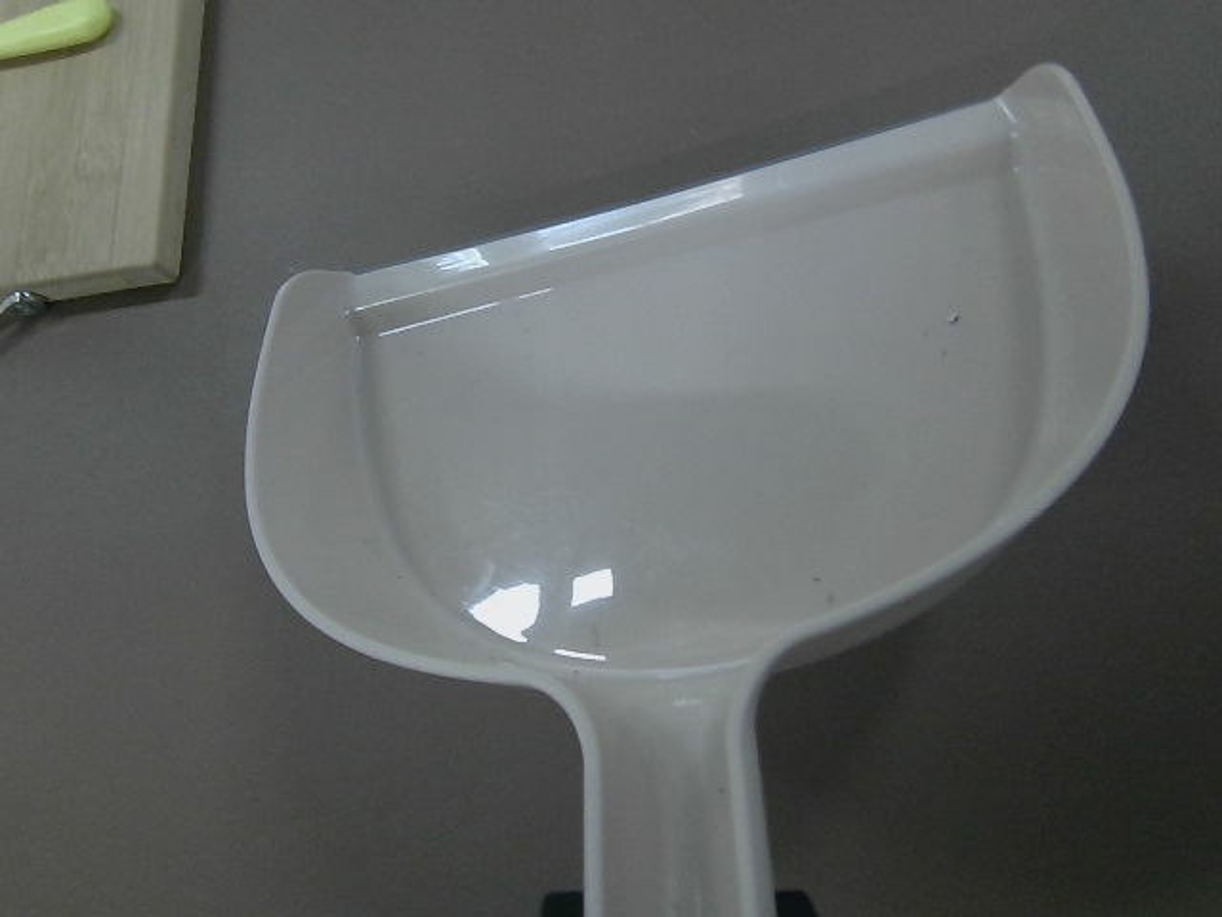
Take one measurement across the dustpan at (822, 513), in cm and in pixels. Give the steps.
Actual span ≈ 16.4 cm
Endpoints: (352, 645), (1108, 433)
Span in the image = √((1108 - 352)² + (645 - 433)²) = 785 px
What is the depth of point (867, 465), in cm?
26.2
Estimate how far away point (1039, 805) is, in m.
0.264
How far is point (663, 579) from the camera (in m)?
0.264
